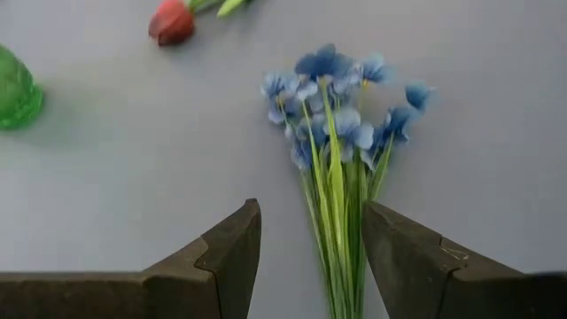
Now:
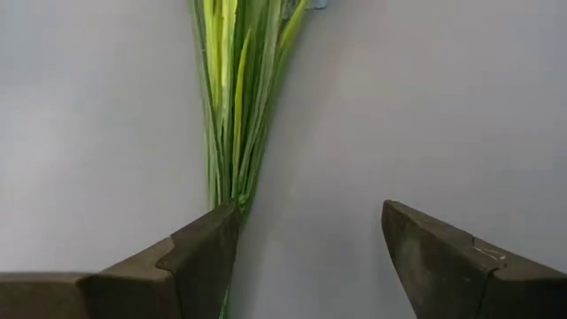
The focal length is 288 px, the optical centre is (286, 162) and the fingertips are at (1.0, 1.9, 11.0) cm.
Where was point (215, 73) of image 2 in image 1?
[330, 235]
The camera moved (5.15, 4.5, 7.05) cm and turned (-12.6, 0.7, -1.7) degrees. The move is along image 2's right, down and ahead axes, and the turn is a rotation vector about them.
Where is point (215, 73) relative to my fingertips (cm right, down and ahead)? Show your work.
Match in image 1: (330, 235)
Lens distortion: small
With the camera's turn undone = (330, 235) rotated by (12.6, -0.7, 1.7) degrees = (324, 171)
Shift in x = 324 - 215 = 109 px
Pixels from centre = 324 - 286 = 38 px
Depth = (focal length × move right - pixels from centre × move ahead) / shift = (288 × 5.15 - 38 × 7.05) / 109 = (1483.2 - 267.9) / 109 = 1215.3 / 109 = 11.1 cm
Right of the camera = (x - centre x) × depth / focal length = (215 - 286) × 11.1 / 288 = -2.7 cm
Down from the camera = (y - centre y) × depth / focal length = (73 - 162) × 11.1 / 288 = -3.4 cm
Offset = (right, down, depth) - fingertips = (-2.7, -3.4, 11.1) - (1.0, 1.9, 11.0) = (-3.7, -5.3, 0.1) cm
Would the fingertips close on that exact spot? no
